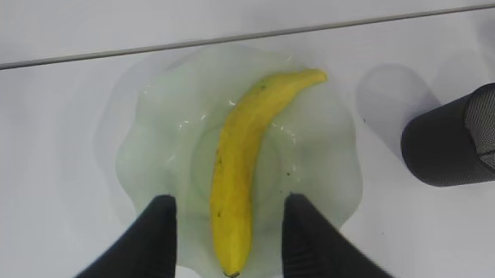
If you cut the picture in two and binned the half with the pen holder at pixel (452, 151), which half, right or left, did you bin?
right

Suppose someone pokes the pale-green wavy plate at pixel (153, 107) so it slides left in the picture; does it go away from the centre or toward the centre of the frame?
away from the centre

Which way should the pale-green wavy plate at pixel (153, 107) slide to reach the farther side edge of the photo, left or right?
right

